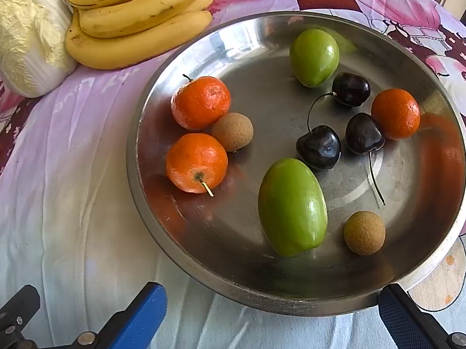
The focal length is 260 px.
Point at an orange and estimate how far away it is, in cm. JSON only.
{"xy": [197, 159], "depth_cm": 13.6}
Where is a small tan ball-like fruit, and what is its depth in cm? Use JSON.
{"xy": [364, 228], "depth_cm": 13.3}
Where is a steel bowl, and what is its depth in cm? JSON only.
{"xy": [216, 239], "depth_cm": 14.8}
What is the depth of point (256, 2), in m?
0.235
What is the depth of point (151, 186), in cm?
13.9
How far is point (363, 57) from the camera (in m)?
0.187
